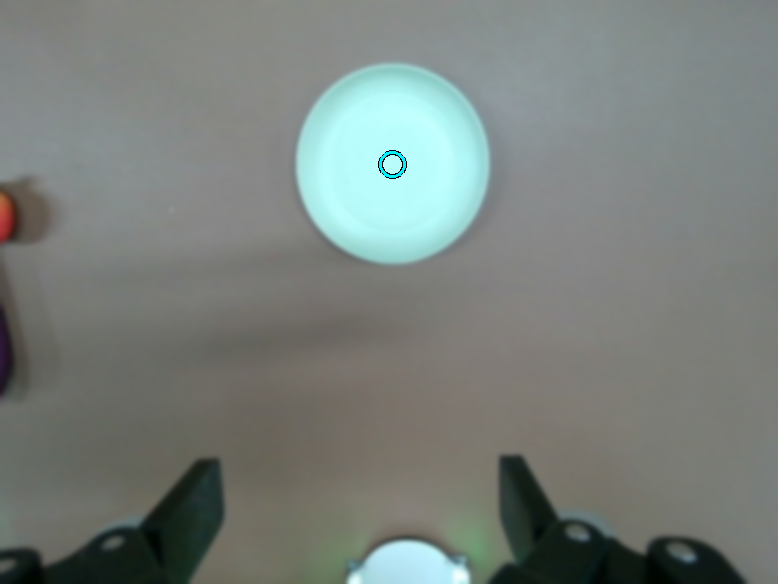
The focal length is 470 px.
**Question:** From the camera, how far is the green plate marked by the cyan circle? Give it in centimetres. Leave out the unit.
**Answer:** 56.4

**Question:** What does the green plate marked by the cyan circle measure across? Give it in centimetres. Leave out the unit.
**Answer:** 22.5

